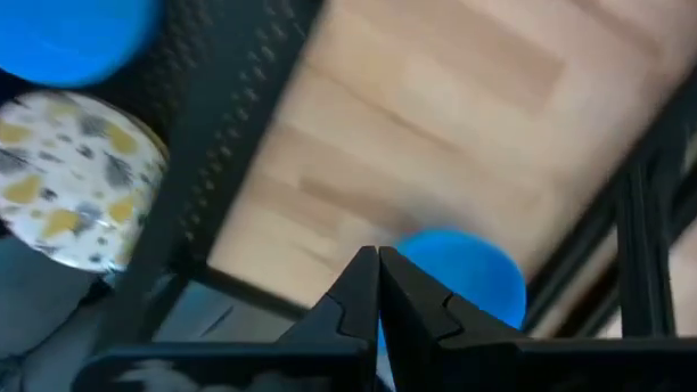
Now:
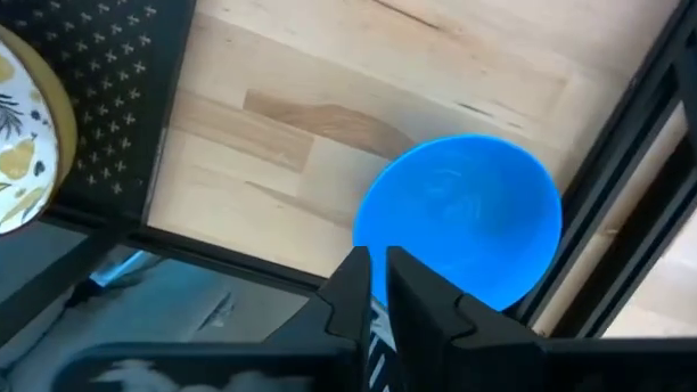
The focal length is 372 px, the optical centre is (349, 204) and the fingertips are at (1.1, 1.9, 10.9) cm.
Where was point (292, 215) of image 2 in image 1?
[322, 271]
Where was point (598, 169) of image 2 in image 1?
[555, 266]
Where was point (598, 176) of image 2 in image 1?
[555, 271]
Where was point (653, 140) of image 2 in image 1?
[595, 255]
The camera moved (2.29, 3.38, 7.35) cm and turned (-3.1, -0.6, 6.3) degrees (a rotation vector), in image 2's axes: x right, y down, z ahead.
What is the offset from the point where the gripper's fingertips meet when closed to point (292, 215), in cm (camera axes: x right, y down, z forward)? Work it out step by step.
Match in image 1: (322, 271)
Lens distortion: small
Without the rotation = (322, 271) rotated by (3.1, 0.6, -6.3) degrees = (332, 253)
Shift in x = 332 - 292 = 40 px
Pixels from centre = 332 - 349 = -17 px
Depth = (focal length * move right - pixels from centre * move ahead) / shift = (372 * 2.29 - (-17) * 7.35) / 40 = (851.88 - (-124.95)) / 40 = 976.83 / 40 = 24.4 cm
Right of the camera = (x - centre x) * depth / focal length = (292 - 349) * 24.4 / 372 = -3.7 cm
Down from the camera = (y - centre y) * depth / focal length = (215 - 204) * 24.4 / 372 = 0.7 cm
From the fingertips = (right, down, depth) - fingertips = (-3.7, 0.7, 24.4) - (1.1, 1.9, 10.9) = (-4.8, -1.2, 13.5) cm
If I closed now, would that point be between the fingertips? no
